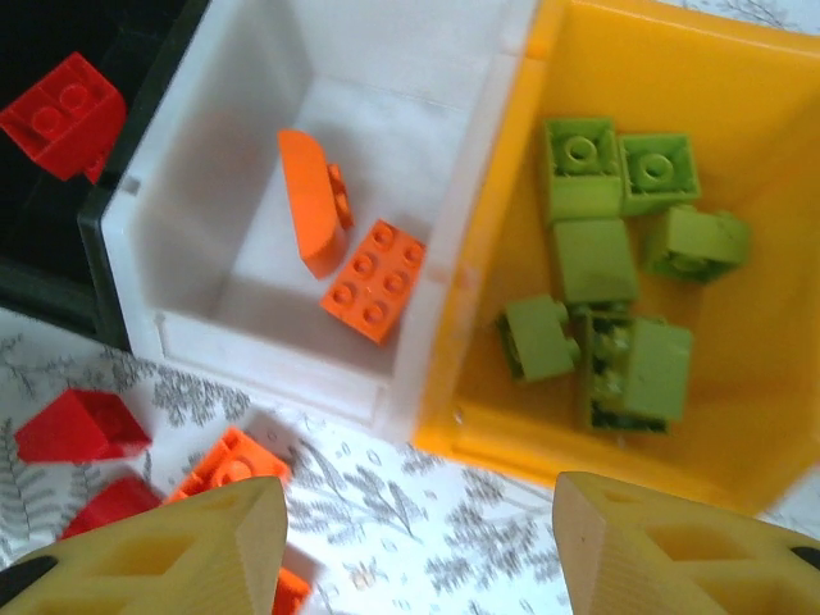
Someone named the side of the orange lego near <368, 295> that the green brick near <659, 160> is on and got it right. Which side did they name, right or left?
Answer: right
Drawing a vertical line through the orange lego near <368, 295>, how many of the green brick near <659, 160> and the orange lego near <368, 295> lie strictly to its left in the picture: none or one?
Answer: none
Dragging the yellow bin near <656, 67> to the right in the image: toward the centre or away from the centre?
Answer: away from the centre
